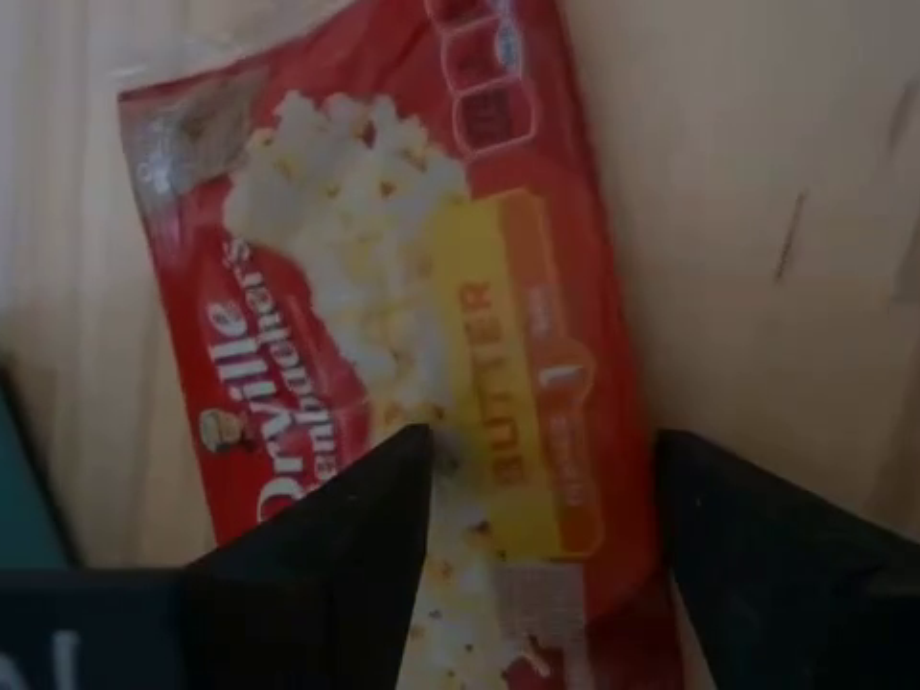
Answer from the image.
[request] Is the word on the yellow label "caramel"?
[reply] No, the yellow label says "BUTTER".
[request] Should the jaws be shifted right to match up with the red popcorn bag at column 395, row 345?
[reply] no
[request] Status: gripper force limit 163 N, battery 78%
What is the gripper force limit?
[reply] The gripper force limit is 163 N.
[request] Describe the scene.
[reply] A red packet of Orville Redenbacher's butter popcorn lies on a light wooden surface. Two dark gripper fingers reach in from the bottom of the view, and part of a teal object shows at the left edge.
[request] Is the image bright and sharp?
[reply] No, it is dim and somewhat blurry.
